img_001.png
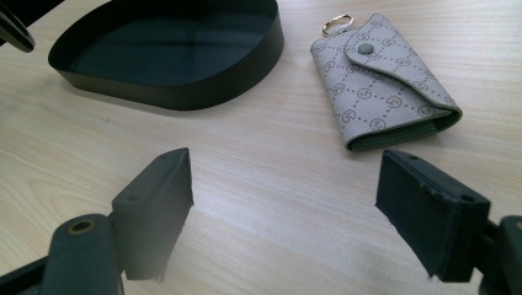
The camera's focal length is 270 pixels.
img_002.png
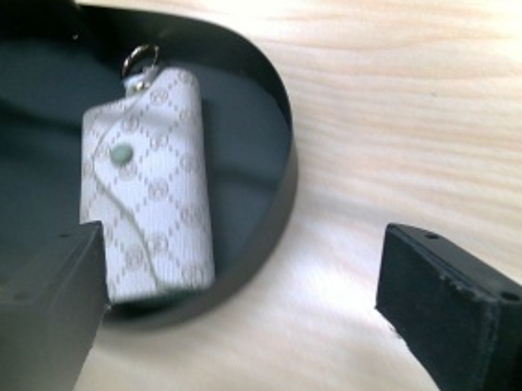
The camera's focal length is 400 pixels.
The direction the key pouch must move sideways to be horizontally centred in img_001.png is left.
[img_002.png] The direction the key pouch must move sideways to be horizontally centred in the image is right.
